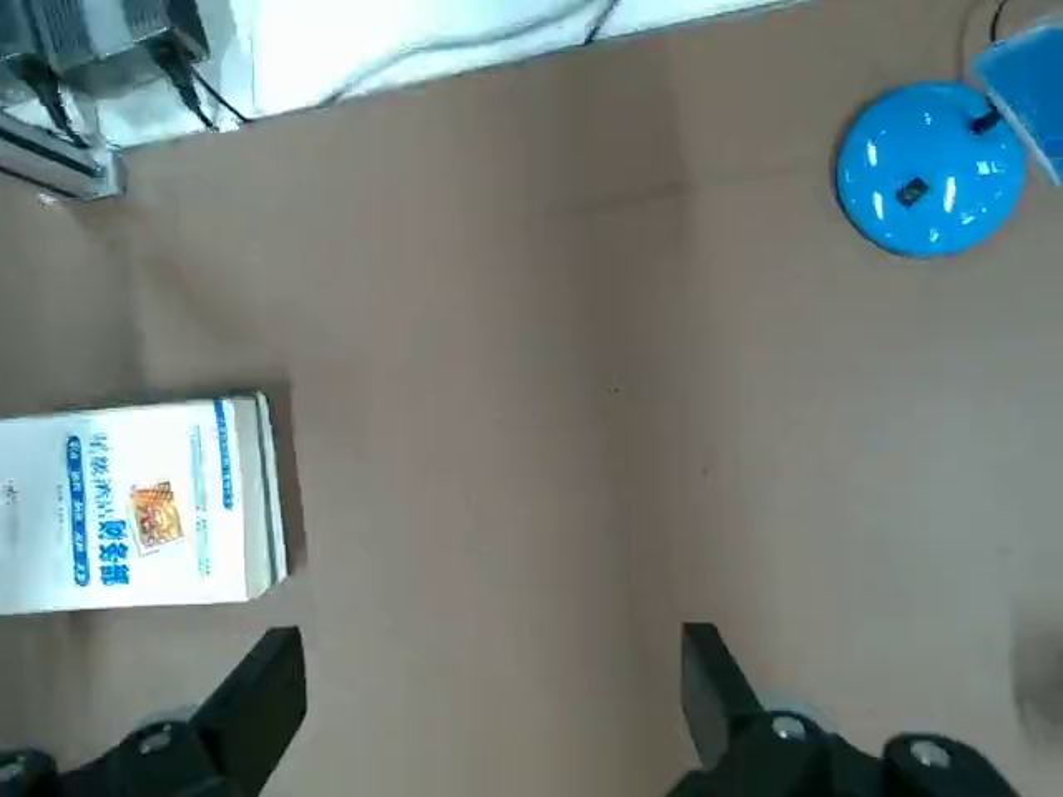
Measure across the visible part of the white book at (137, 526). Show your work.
Physical span ≈ 16.7 cm
Opposite edges: (126, 407), (145, 604)
Span in pixels = sqrt((145 - 126)^2 + (604 - 407)^2) = 198 px
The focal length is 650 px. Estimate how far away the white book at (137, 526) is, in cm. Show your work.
Depth = focal length * physical span / span in pixels = 650 * 16.7 / 198 = 54.8 cm
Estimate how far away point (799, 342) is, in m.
0.535
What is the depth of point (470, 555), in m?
0.566
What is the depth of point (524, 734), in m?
0.563
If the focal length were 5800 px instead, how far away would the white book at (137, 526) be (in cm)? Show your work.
Depth = focal length * physical span / span in pixels = 5800 * 16.7 / 198 = 489.2 cm
